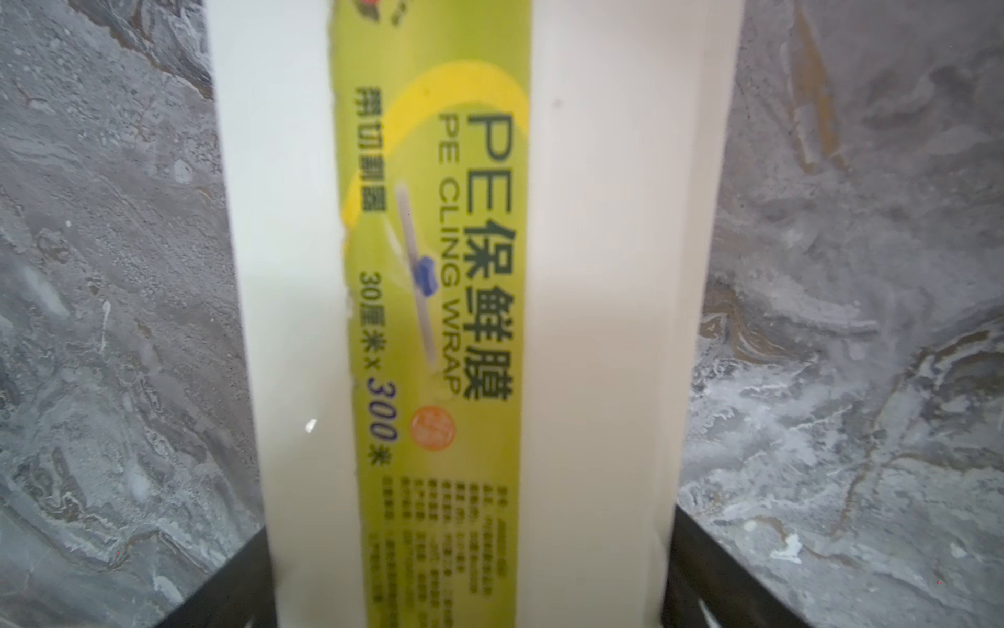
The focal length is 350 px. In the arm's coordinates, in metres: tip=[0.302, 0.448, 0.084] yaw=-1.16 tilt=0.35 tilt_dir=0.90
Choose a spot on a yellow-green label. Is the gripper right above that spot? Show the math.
Yellow-green label: pixel (402, 112)
Where the gripper would land: (484, 510)
Gap right in the image ≈ -0.008 m
Gap up in the image ≈ 0.084 m
Image right, in the arm's axes = (cos(yaw), sin(yaw)) = (cos(-1.16), sin(-1.16)) = (0.399, -0.917)
Image up, in the arm's axes = (-sin(yaw), cos(yaw)) = (0.917, 0.399)
Move = gap right · image right + gap up · image up = -0.008 · (0.399, -0.917) + 0.084 · (0.917, 0.399) = (0.074, 0.041) m
Goal = tip + move = (0.302, 0.448) + (0.074, 0.041) = (0.376, 0.489) m
Length of the move = √(0.074² + 0.041²) = 0.085 m
Lined up (within 0.02 m)? 0.085 ≥ 0.02, so no
